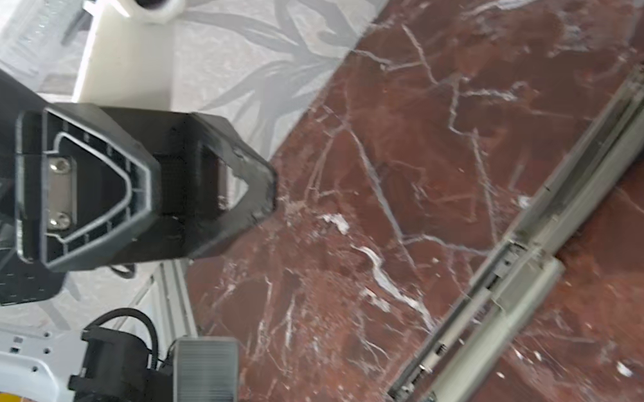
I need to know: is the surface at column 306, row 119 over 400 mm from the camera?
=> yes
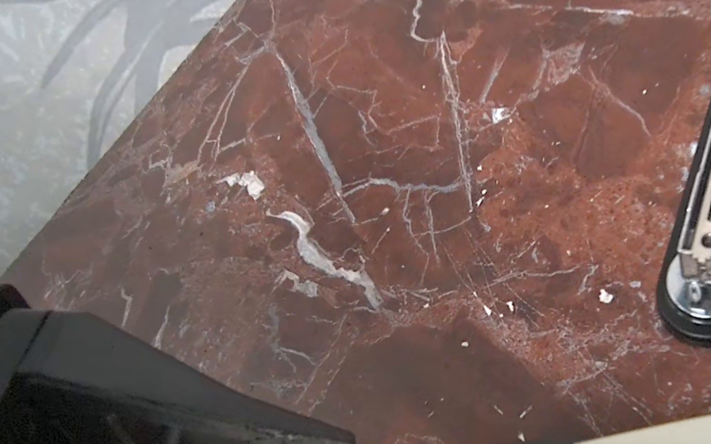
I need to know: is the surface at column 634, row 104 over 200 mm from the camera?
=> yes
